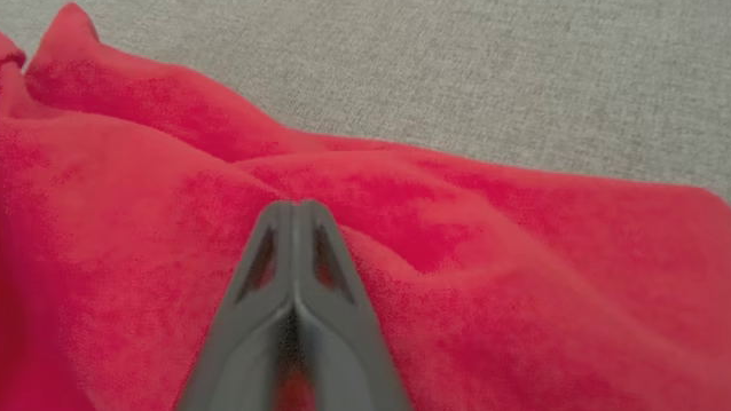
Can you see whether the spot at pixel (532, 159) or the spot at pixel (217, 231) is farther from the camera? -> the spot at pixel (532, 159)
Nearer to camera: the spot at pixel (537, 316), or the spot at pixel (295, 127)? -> the spot at pixel (537, 316)
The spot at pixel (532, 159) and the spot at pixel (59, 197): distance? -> roughly 0.110m
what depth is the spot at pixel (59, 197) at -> roughly 0.119m
